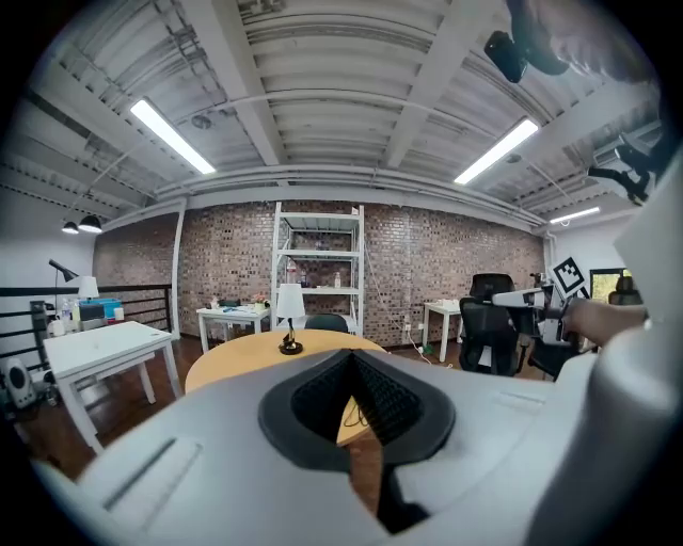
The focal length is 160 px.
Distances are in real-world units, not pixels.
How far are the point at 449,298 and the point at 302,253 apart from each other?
2473 mm

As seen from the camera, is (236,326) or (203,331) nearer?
(203,331)

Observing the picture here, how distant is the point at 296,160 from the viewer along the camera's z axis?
87.08 inches

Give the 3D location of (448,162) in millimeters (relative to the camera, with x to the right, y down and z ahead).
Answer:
(1637, -1680, 2009)

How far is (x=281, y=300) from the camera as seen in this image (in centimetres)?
80.9

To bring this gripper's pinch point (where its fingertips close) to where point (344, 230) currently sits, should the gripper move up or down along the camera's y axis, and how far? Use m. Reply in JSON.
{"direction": "up", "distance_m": 0.620}

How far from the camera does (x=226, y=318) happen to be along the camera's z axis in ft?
4.826

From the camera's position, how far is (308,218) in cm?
177.3

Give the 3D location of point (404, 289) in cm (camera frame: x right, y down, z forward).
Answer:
(93.8, 32.6, 241.9)

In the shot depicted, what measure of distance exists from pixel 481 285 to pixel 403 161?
7.078 feet

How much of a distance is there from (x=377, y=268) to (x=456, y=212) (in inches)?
74.44

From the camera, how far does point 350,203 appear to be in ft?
8.052

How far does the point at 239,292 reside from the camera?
7.239 ft

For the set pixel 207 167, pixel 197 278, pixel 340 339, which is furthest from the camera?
pixel 197 278

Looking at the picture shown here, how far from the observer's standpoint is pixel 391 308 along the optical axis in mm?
2386

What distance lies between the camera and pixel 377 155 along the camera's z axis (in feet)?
6.876

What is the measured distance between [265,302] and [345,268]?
47.56 inches

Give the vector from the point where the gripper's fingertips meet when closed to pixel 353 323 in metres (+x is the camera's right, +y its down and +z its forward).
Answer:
(0.099, 0.617, 1.789)

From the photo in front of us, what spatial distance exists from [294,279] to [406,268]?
5.541 feet

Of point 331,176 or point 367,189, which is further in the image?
point 367,189

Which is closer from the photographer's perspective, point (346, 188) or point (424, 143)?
point (424, 143)

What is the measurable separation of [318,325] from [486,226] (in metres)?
3.620

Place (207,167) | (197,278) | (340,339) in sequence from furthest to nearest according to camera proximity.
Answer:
1. (197,278)
2. (207,167)
3. (340,339)

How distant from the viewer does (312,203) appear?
2.393 metres

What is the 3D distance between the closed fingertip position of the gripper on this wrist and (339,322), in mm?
1488

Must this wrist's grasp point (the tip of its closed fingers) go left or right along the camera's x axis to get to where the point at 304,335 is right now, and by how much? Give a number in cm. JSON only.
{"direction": "left", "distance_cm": 29.7}

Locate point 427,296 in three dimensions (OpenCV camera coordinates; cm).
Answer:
(134.1, 46.2, 243.6)
